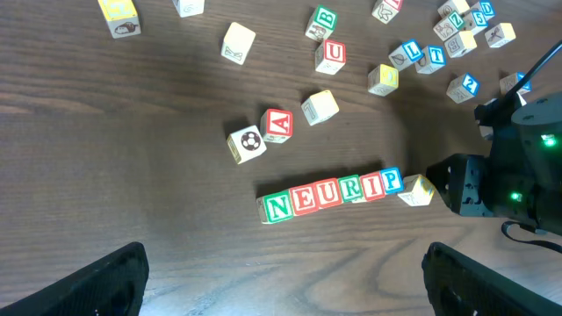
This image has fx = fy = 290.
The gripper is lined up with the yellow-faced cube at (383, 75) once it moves 5.3 inches to the right and 0.1 inches up.
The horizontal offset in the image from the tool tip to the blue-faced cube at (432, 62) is 8.8 inches to the right.
